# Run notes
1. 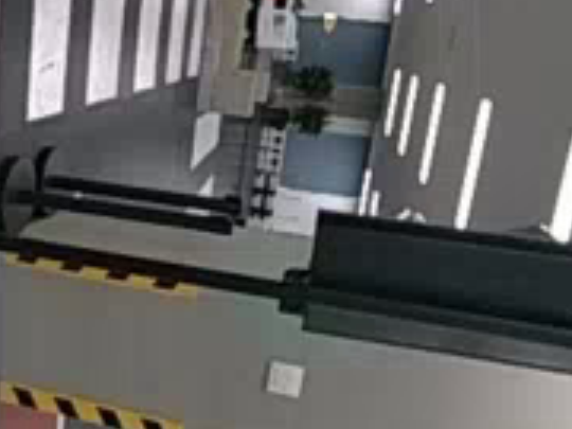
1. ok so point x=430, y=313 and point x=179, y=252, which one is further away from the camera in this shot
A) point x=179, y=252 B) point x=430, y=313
A
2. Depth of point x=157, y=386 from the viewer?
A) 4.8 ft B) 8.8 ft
B
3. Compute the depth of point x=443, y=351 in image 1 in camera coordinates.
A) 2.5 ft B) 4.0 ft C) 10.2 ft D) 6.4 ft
D
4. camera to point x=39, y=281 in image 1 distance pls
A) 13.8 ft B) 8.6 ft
B
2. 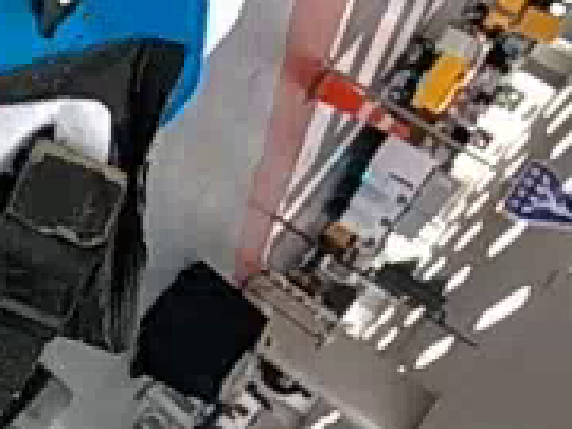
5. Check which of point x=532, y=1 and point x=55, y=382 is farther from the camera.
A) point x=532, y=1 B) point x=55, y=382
A
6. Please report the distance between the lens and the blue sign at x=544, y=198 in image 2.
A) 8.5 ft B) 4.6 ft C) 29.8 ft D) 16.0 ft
D
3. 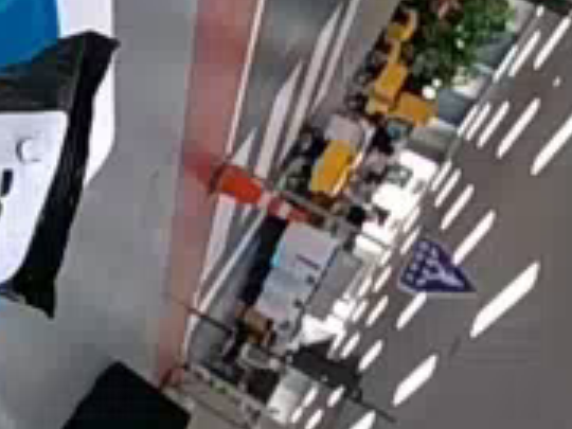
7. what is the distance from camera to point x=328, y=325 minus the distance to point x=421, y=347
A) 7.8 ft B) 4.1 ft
B
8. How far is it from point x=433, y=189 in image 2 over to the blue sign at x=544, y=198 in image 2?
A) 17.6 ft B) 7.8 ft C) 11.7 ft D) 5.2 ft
C
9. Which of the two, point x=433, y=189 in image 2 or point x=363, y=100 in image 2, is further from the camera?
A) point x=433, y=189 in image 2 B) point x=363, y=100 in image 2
A
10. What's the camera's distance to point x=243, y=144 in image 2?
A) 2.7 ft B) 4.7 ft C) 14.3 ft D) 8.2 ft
C
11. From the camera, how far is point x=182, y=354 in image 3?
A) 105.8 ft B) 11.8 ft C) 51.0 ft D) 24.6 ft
D
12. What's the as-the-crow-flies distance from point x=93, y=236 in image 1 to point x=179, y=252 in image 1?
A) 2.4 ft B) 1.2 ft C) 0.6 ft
B
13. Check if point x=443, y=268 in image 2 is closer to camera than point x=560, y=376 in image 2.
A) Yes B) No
B
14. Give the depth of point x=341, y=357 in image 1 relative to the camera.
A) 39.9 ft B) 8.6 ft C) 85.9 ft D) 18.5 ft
B
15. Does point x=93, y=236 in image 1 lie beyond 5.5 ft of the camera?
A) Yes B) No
A
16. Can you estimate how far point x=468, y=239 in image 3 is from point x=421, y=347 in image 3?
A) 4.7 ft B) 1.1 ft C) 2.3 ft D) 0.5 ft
A
